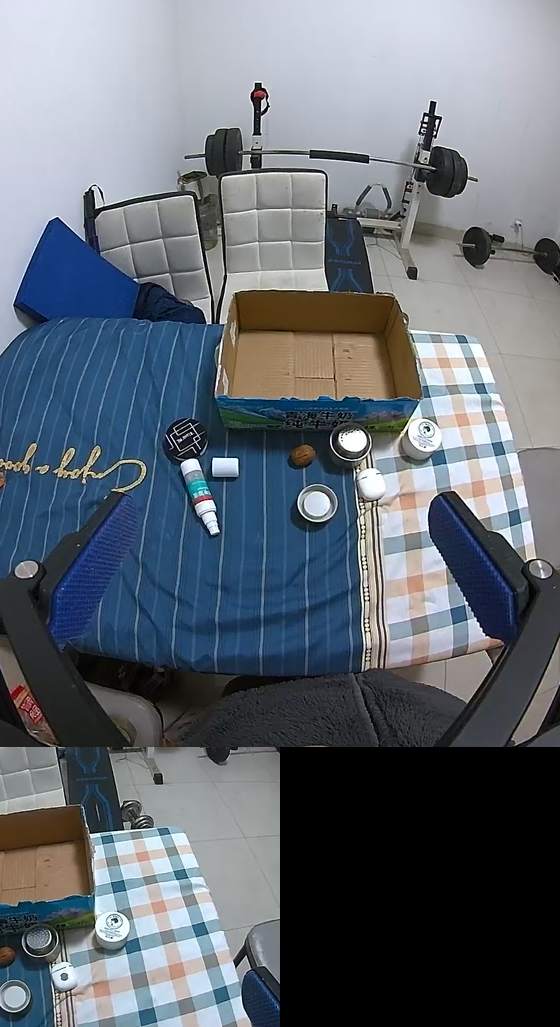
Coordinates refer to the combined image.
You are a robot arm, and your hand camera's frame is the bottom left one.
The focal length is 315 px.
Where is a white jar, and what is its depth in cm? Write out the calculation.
Position in the image: (112, 930)
Edges: (112, 911), (112, 951)
Span in the image = 951 - 911 = 40 px
Physical span ≈ 7.7 cm
Distance = focal length * physical span / span in the image = 315 * 7.7 / 40 = 60.6 cm
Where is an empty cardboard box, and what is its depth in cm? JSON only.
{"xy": [16, 872], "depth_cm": 71.0}
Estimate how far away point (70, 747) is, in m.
2.015
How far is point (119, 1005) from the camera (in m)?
0.529
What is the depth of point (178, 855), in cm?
73.8
